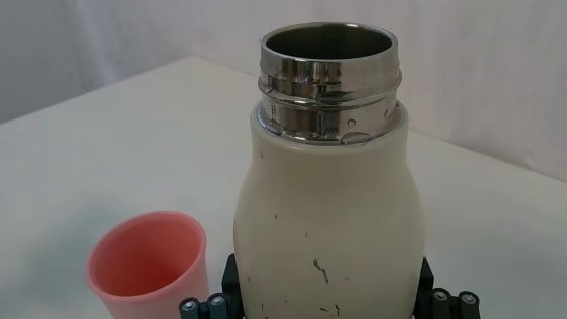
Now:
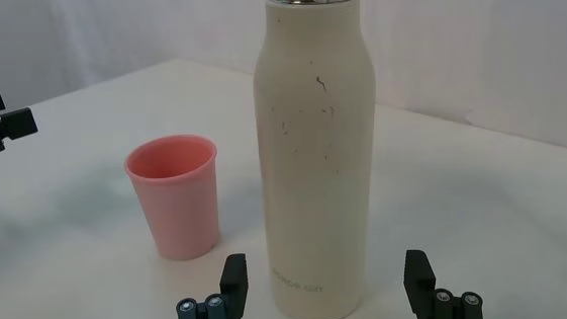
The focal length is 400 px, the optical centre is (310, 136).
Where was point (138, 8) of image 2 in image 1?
[151, 1]
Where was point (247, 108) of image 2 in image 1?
hidden
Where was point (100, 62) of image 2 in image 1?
[114, 54]
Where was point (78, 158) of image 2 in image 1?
[65, 192]
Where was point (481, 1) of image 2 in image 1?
[560, 24]
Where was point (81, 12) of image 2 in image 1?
[93, 0]
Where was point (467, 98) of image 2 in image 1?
[527, 138]
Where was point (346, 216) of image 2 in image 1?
out of view
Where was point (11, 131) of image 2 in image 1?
out of view
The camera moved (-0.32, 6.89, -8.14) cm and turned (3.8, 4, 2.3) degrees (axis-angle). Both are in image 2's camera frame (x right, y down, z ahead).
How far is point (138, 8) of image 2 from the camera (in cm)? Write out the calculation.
Same point in image 1: (151, 1)
Lens distortion: small
With the camera's turn undone = (151, 1) rotated by (-3.8, -4, -2.3) degrees = (116, 33)
Disparity in y = 33 - 8 = 25 px
Pixels from centre = 33 - 136 = -103 px
Depth = (focal length · move down - pixels from centre · move ahead) / disparity = (400 · 6.89 - (-103) · (-8.14)) / 25 = (2756 - 838.42) / 25 = 1917.58 / 25 = 76.7 cm
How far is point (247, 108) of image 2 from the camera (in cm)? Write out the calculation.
Same point in image 1: hidden, so can't triangulate
Depth ≈ 58.5 cm
